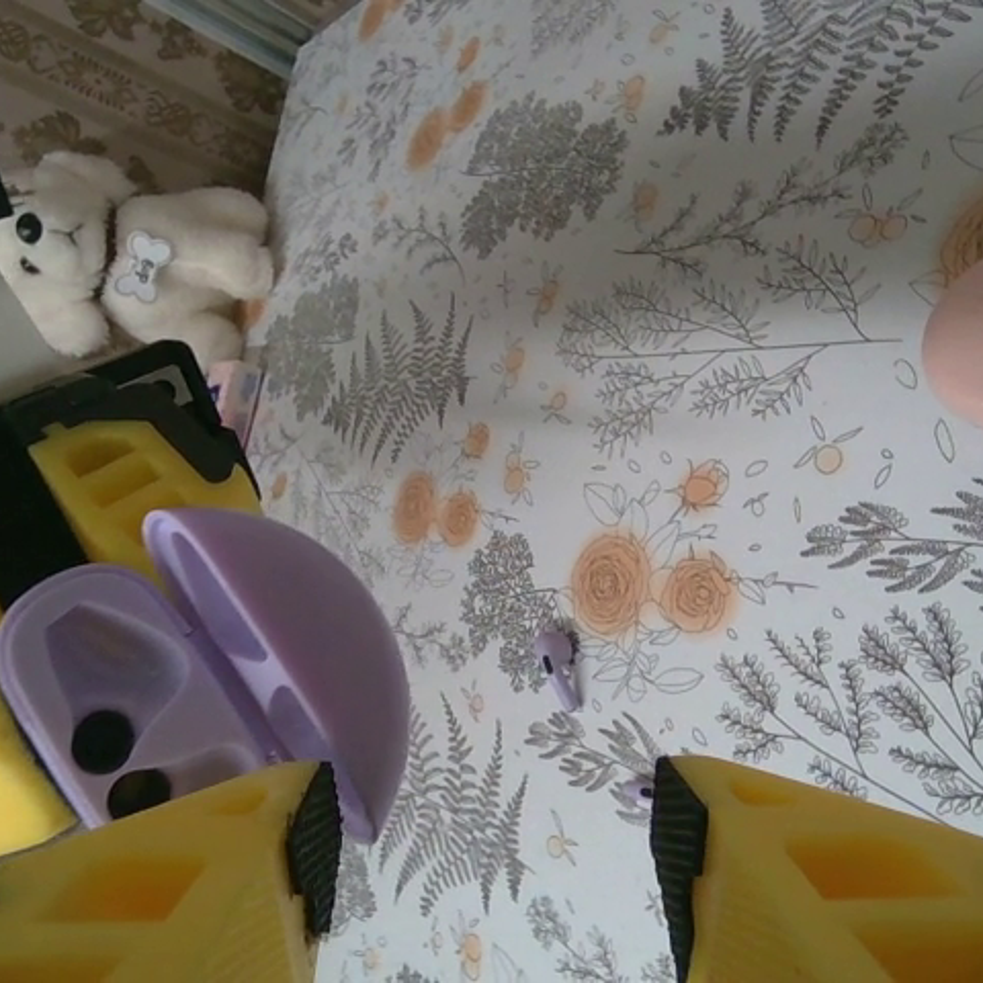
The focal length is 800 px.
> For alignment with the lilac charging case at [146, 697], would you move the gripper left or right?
left
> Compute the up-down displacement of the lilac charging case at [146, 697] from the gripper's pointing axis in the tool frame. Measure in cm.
up: 0.6 centimetres
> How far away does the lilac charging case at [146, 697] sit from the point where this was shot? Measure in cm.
roughly 9.9 centimetres
